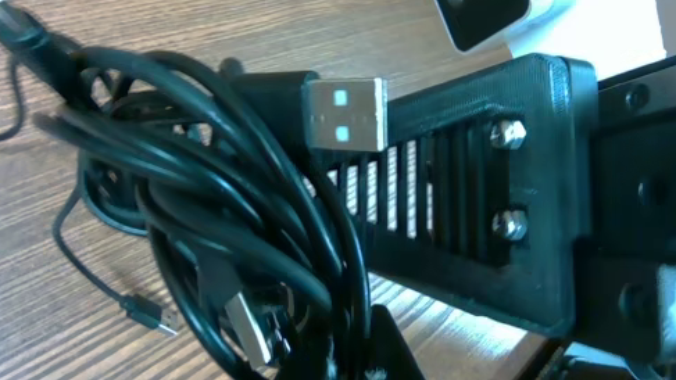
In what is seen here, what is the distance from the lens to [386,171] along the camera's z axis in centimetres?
11.5

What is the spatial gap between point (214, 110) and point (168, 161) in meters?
0.014

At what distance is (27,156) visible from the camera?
246mm

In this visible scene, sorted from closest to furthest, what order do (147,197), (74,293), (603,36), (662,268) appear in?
(662,268)
(147,197)
(603,36)
(74,293)

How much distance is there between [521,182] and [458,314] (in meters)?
0.293

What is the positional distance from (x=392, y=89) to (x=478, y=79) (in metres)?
0.284

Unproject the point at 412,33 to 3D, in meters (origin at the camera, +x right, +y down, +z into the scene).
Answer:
(0.070, -0.144, 0.407)

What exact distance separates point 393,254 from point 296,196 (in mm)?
30

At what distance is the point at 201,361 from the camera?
0.269m

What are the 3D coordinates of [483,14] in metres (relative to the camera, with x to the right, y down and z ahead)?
(0.047, -0.056, 0.139)

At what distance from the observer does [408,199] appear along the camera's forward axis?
0.119 m

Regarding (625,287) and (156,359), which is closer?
(625,287)

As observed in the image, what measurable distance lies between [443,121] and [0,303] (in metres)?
0.239

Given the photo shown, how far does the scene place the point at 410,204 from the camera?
119 millimetres

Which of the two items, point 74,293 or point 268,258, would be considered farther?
point 74,293

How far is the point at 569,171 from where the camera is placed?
99 mm

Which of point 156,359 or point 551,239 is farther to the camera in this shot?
point 156,359

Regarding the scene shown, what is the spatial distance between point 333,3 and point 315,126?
30.3 centimetres

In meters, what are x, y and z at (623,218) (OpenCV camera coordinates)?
(0.063, 0.006, 0.097)

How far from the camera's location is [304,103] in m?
0.100

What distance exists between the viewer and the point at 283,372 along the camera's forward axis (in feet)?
0.215

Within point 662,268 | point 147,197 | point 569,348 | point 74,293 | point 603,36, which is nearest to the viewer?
point 662,268

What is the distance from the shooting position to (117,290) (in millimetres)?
254
